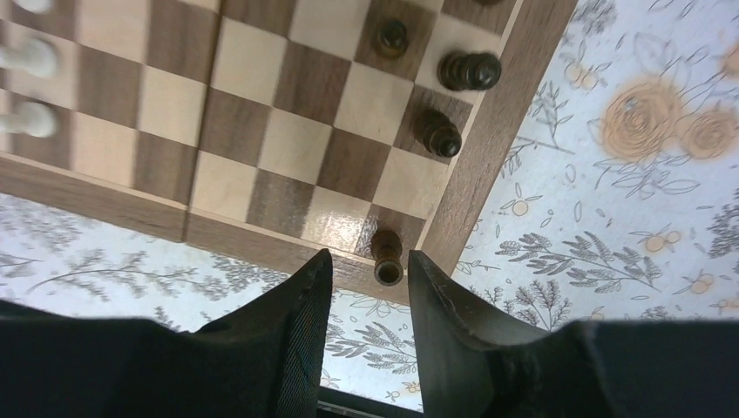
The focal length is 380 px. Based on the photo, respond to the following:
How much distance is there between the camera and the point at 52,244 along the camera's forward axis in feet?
0.749

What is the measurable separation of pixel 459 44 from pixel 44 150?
20.5cm

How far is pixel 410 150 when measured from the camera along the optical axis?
183 mm

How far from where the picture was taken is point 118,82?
0.172 metres

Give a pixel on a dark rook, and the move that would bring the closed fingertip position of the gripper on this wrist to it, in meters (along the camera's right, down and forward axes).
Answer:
[387, 256], offset (0.008, 0.002, 0.033)

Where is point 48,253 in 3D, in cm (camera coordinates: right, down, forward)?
(-20.1, 2.5, 23.1)

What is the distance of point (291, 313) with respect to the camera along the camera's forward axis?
0.274 ft

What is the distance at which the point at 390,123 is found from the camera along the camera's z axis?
178mm

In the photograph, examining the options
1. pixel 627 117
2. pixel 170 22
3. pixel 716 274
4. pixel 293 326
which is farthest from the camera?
pixel 716 274

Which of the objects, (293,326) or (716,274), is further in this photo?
(716,274)

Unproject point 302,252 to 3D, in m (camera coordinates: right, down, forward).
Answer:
(-0.038, 0.021, 0.202)

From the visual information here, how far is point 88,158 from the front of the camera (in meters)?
0.184

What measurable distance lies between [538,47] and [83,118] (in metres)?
0.214

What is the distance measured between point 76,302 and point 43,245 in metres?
0.042

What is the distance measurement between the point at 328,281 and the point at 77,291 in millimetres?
207

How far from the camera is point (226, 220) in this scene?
195 mm

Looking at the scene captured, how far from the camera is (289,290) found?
9.9cm

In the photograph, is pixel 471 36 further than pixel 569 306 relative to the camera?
No
